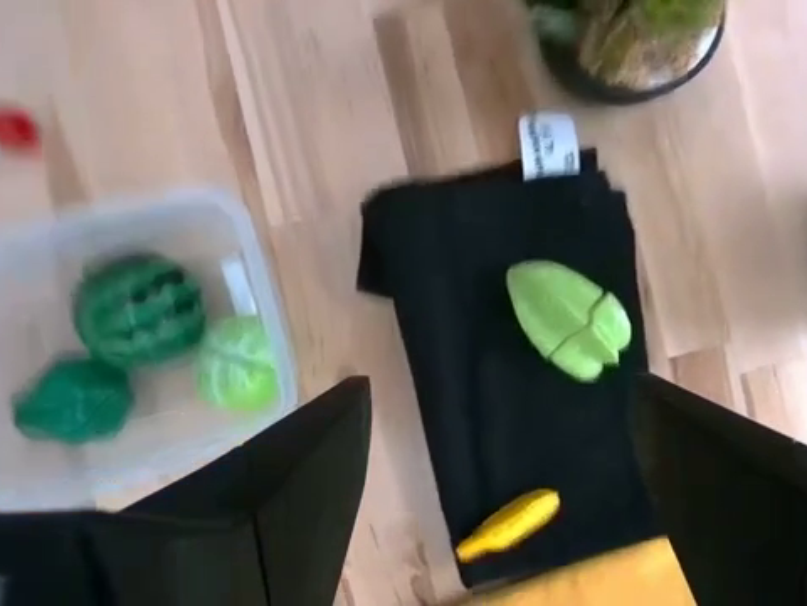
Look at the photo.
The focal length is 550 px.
Prompt: Would the right arm have the shorter reach to the toy watermelon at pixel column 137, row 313, if arms stood at the photo's left and right edges?
Response: no

Prompt: To get closer to the toy watermelon, which way should the gripper slide sideways in the camera's view, right or left?
Response: left

Prompt: Pushing it away from the image centre, which direction does the yellow cloth at pixel column 634, row 574 go: left or right?
Response: right

